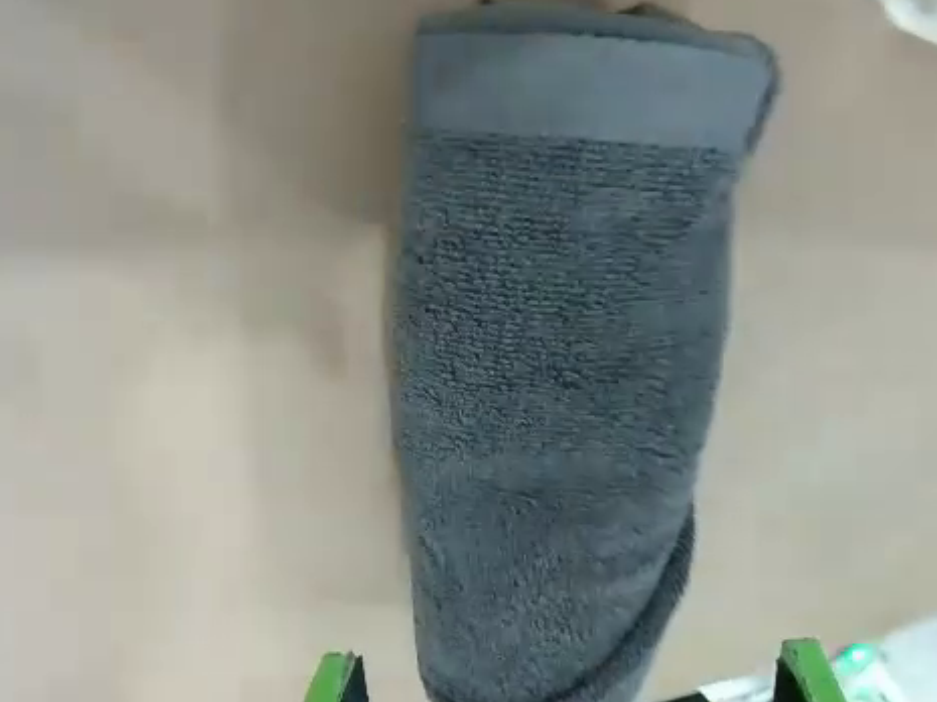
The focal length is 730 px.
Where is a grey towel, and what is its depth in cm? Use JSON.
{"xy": [553, 370], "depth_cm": 15.9}
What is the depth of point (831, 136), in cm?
23.1
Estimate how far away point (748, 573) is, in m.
0.322
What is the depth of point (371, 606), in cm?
25.4
